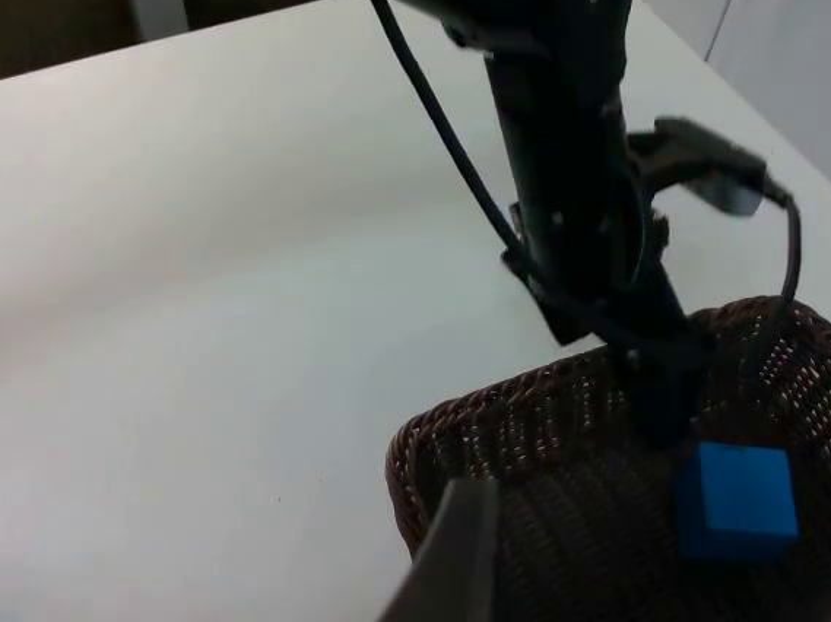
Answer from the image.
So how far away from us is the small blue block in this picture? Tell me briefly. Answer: It's about 18.9 inches away.
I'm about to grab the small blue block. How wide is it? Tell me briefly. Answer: Probably around 2.5 inches.
